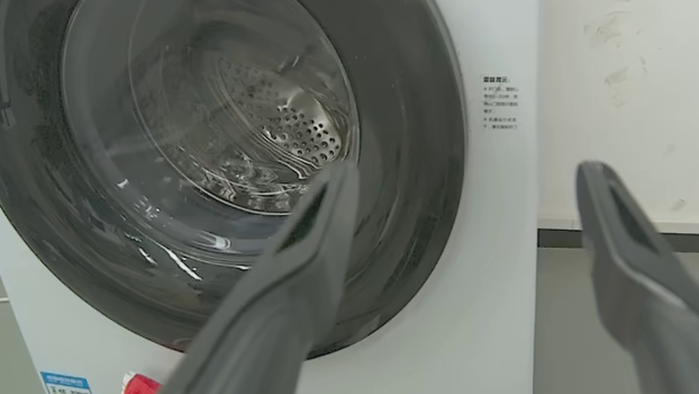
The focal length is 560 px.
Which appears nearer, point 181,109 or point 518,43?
point 518,43

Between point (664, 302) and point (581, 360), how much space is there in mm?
873

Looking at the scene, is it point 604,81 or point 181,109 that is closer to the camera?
point 181,109

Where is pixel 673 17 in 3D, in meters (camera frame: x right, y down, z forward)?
(0.562, -0.312, 0.873)

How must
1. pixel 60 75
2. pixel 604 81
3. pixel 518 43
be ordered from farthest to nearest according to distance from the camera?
pixel 604 81 > pixel 60 75 > pixel 518 43

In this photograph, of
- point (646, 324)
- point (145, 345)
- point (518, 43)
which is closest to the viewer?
point (646, 324)

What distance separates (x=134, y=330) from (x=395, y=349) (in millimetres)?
272

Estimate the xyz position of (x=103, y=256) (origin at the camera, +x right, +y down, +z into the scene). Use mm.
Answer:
(-242, 57, 621)

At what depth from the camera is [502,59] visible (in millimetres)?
432

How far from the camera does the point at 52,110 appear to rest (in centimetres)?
59.2

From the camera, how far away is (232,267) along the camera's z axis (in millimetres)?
593

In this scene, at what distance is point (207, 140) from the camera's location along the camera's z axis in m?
0.60

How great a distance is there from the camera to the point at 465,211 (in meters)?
0.50

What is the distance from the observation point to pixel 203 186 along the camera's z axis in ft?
2.08

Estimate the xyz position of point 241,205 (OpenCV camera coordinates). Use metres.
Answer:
(-0.113, 0.008, 0.628)

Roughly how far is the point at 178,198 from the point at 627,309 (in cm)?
61.5

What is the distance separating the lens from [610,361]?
0.83 metres

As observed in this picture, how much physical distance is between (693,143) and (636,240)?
105.7 centimetres

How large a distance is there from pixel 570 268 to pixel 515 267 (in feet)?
2.04

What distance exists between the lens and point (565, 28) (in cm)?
94.3

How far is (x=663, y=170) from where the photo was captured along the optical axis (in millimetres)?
996

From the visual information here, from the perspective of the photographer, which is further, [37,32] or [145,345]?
[145,345]
